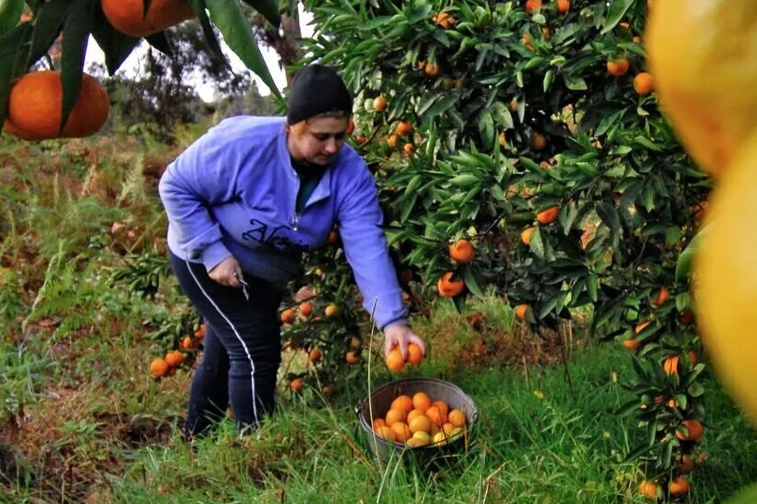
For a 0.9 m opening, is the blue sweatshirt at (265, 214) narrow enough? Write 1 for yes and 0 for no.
1
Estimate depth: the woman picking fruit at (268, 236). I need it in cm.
approx. 442.4 cm
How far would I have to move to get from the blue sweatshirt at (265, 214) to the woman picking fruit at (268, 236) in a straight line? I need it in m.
approx. 0.103 m
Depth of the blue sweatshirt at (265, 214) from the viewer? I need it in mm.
approx. 4357 mm
